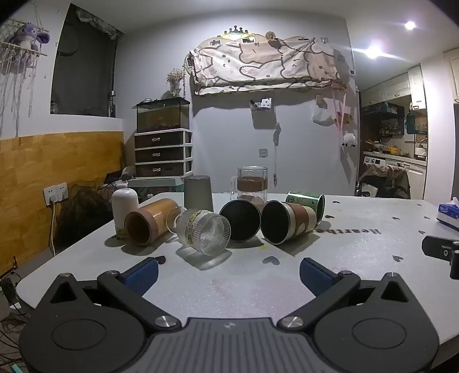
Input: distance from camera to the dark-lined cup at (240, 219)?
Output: 42.0 cm
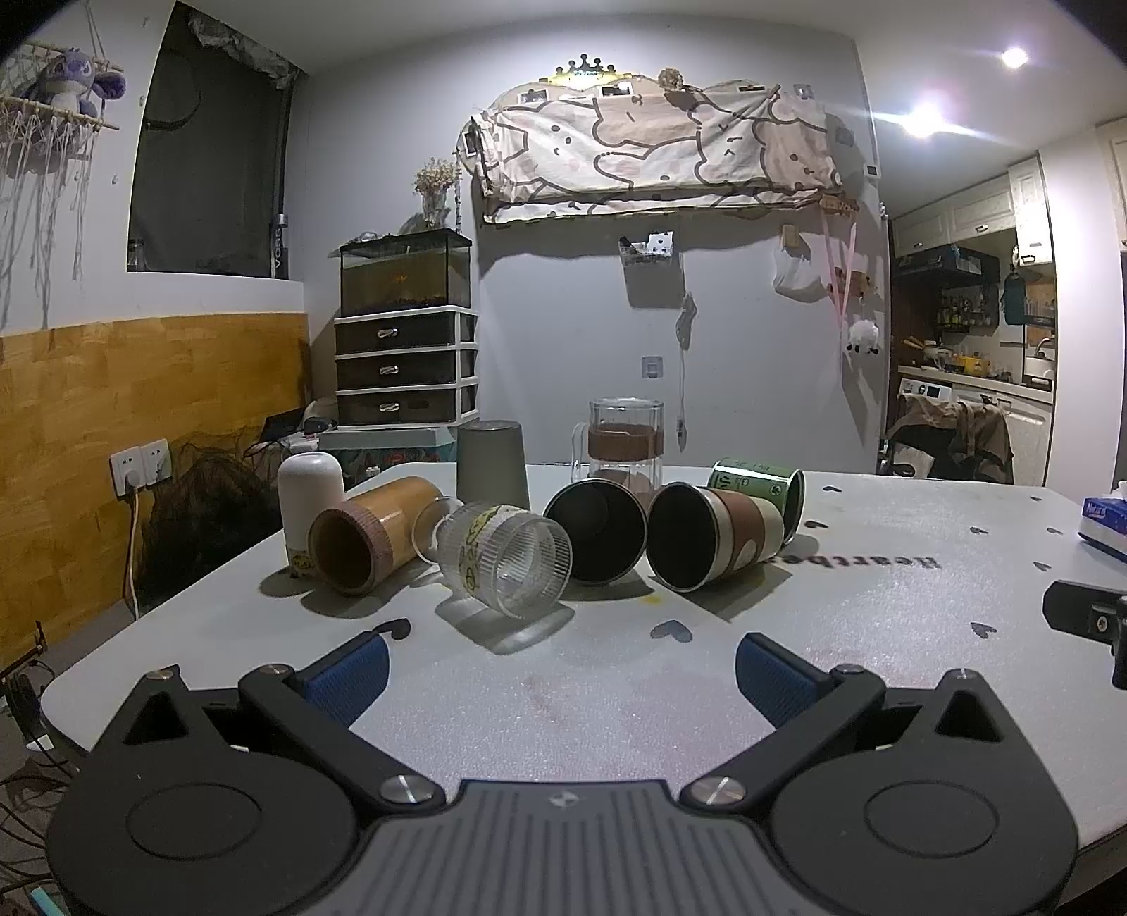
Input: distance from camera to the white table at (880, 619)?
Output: 33.5 cm
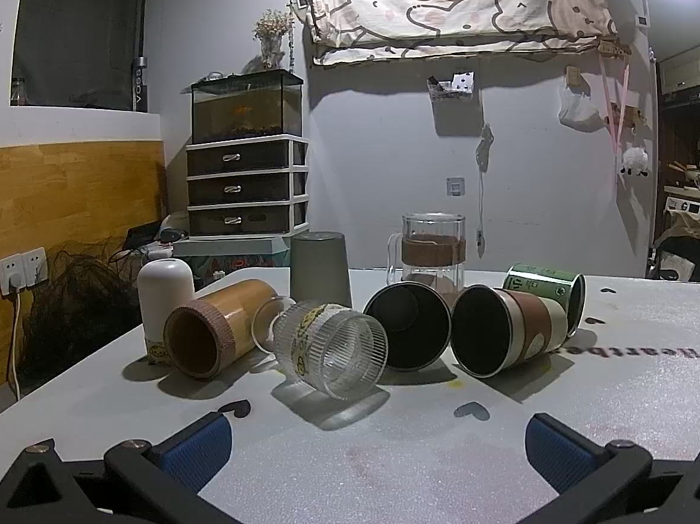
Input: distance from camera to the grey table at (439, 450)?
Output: 29.5 cm
